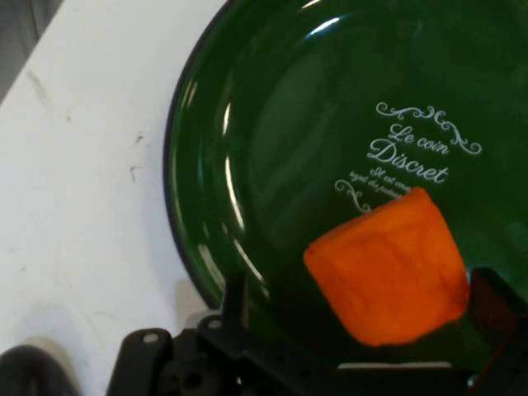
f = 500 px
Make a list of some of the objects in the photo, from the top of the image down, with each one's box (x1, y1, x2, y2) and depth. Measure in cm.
1. green plate: [164, 0, 528, 369], 26.2 cm
2. orange cube: [304, 188, 469, 346], 18.8 cm

